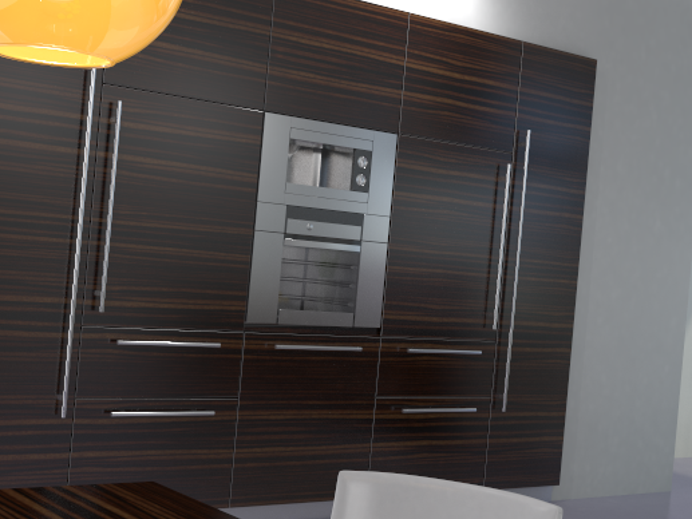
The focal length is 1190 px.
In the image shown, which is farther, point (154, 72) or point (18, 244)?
point (154, 72)

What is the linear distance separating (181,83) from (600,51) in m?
2.79

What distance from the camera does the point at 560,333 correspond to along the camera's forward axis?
261 inches

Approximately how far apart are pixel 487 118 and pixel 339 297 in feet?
4.29

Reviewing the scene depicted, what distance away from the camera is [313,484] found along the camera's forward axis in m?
5.63

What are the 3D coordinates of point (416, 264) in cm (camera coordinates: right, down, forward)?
(35, 2, 595)

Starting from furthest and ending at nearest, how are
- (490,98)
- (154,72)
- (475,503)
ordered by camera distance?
(490,98) → (154,72) → (475,503)

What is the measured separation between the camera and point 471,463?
6266mm

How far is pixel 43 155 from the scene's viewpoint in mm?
4701

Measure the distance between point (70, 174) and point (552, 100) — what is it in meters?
2.86

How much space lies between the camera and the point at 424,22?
589cm

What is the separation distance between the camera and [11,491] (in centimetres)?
225

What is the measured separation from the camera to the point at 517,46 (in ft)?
20.6

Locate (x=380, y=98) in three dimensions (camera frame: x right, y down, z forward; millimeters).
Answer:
(167, -780, 5746)

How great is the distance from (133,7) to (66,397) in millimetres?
3450

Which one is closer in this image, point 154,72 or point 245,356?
point 154,72

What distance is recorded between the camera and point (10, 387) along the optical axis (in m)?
4.67

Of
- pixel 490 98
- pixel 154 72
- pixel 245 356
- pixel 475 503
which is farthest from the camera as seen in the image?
pixel 490 98

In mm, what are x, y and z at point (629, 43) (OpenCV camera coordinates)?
(1647, -1257, 6939)

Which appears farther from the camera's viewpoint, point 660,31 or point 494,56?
point 660,31

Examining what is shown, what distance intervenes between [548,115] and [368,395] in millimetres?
1868

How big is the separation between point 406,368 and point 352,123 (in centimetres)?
126

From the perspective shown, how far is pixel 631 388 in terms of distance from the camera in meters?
7.13
